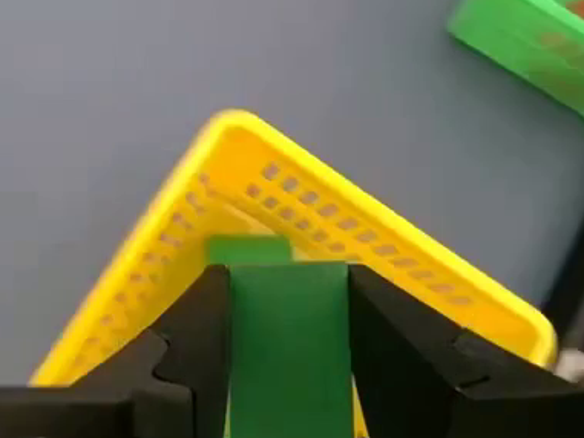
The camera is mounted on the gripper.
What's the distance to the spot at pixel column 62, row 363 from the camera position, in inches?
roughly 5.0 in
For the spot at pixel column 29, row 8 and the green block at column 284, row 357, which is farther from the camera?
the spot at pixel column 29, row 8
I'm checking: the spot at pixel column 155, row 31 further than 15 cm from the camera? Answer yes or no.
yes
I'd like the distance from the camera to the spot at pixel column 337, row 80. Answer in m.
roughly 0.208 m
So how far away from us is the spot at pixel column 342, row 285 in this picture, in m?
roughly 0.099 m
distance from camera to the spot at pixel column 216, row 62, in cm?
roughly 19.7 cm
